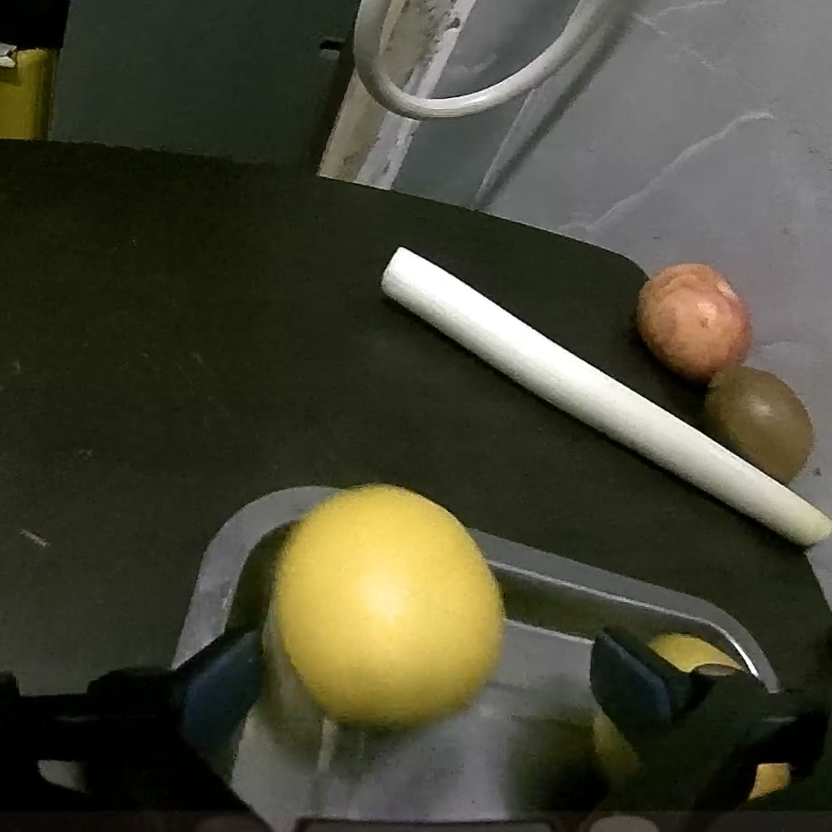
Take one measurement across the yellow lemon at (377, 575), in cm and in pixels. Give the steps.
Real size ≈ 5.7 cm
Endpoints: (358, 488), (410, 726)
Apparent size = sqrt((410 - 358)^2 + (726 - 488)^2) = 244 px
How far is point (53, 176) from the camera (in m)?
0.264
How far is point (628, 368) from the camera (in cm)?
34.6
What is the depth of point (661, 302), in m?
0.343
